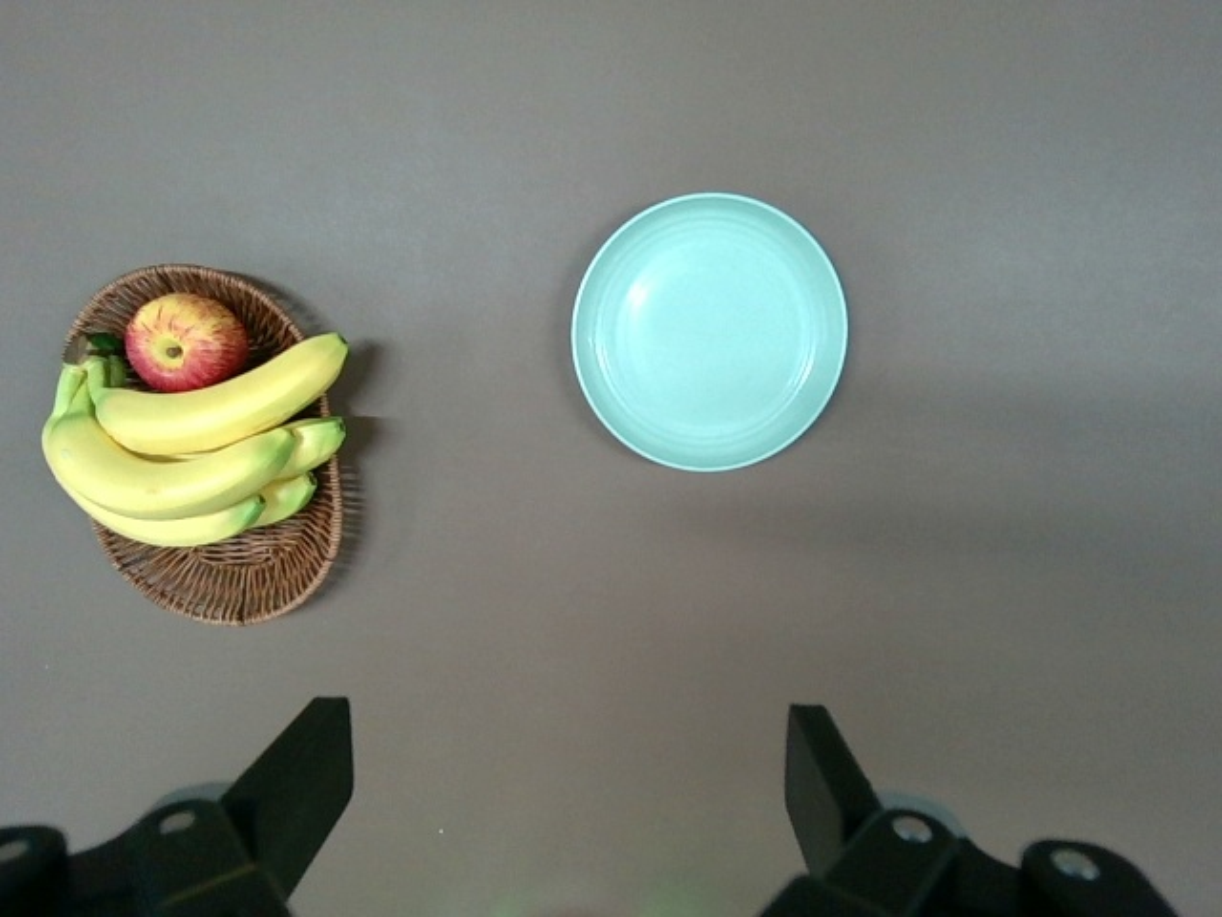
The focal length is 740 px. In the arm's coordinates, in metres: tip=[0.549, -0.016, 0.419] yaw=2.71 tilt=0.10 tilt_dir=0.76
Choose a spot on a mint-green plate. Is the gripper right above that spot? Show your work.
Mint-green plate: pixel (711, 319)
Spot straight below the gripper: (623, 451)
Offset right in the image ~ 0.067 m
Offset up in the image ~ 0.100 m
Image right, in the arm's axes = (cos(yaw), sin(yaw)) = (cos(2.71), sin(2.71)) = (-0.908, 0.418)
Image up, in the arm's axes = (-sin(yaw), cos(yaw)) = (-0.418, -0.908)
Move = offset right * image right + offset up * image up = 0.067 * (-0.908, 0.418) + 0.100 * (-0.418, -0.908) = (-0.103, -0.063) m
New position = tip + move = (0.549, -0.016) + (-0.103, -0.063) = (0.446, -0.079) m
Distance to move = sqrt((-0.103)**2 + (-0.063)**2) = 0.121 m
Lined up (within 0.02 m)? 0.121 >= 0.02, so no
